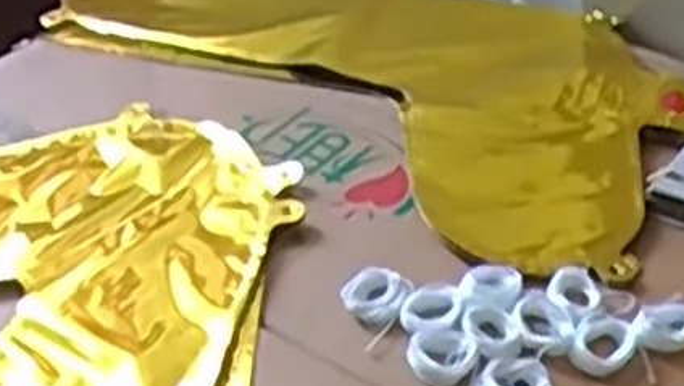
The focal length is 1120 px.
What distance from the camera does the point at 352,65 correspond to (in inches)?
25.89

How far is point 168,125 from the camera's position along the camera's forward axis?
2.070 feet

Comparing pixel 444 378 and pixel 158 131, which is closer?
pixel 444 378

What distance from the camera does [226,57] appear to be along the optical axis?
2.315 feet

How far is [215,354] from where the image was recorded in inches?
18.80

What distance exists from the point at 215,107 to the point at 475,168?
0.16 m

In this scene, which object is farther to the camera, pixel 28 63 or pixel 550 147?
pixel 28 63

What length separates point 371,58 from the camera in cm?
66.4

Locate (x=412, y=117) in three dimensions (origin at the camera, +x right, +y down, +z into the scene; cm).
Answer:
(3.9, -4.3, 62.7)

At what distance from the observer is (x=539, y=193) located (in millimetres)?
565

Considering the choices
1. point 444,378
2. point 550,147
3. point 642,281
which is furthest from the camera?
point 550,147

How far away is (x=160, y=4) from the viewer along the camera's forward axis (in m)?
0.76

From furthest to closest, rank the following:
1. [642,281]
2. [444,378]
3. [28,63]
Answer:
[28,63]
[642,281]
[444,378]

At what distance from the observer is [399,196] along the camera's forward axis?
577 mm

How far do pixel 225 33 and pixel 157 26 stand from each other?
0.05 meters

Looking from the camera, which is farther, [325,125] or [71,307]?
[325,125]

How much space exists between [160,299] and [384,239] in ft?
0.37

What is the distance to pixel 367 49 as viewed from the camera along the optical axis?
670mm

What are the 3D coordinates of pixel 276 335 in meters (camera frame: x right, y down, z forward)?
(-0.029, 0.062, 0.494)

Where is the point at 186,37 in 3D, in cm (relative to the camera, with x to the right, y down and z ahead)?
(-9.9, -9.9, 72.8)

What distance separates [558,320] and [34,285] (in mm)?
238

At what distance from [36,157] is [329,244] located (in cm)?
17.4

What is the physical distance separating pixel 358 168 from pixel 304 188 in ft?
0.11
